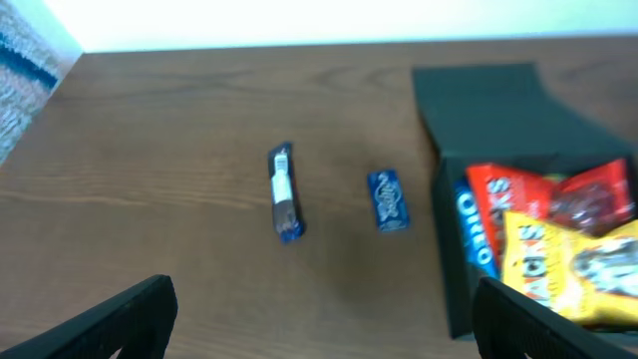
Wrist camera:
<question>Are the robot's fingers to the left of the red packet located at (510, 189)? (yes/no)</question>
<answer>yes</answer>
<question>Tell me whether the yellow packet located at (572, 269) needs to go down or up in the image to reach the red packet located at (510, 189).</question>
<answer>up</answer>
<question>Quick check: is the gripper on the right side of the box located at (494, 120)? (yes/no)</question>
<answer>no</answer>
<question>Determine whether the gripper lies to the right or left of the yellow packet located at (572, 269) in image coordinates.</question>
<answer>left</answer>
